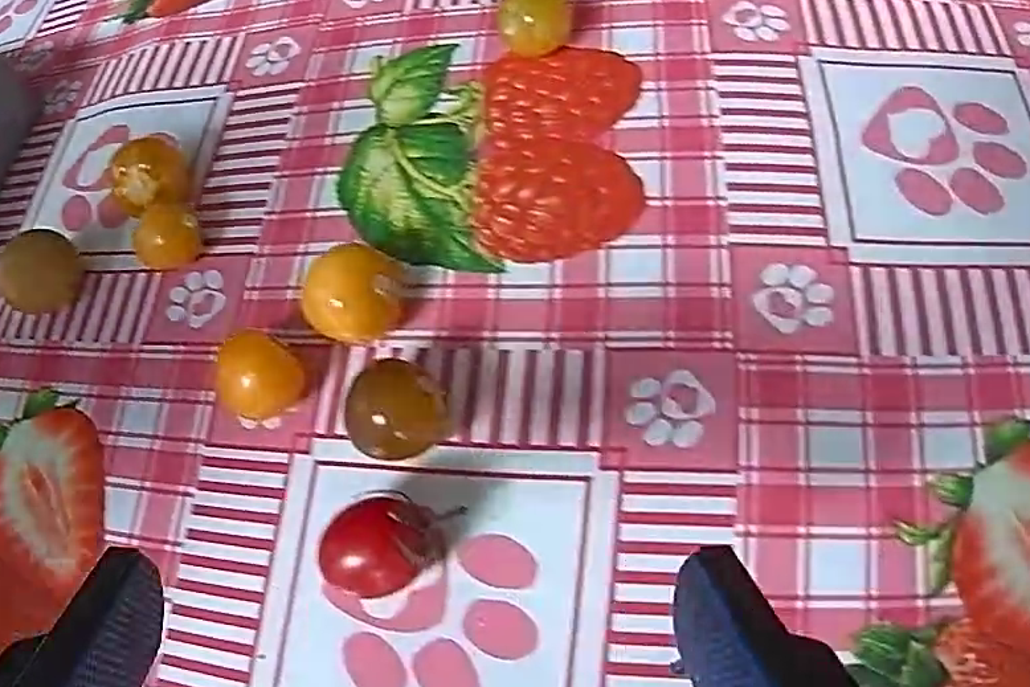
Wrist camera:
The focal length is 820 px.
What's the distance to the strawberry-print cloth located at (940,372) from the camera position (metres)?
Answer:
About 0.157 m
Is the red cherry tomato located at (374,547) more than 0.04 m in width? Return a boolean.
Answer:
False
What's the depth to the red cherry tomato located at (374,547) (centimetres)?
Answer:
About 15.7 cm
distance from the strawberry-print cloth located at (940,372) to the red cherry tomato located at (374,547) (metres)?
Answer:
About 0.131 m
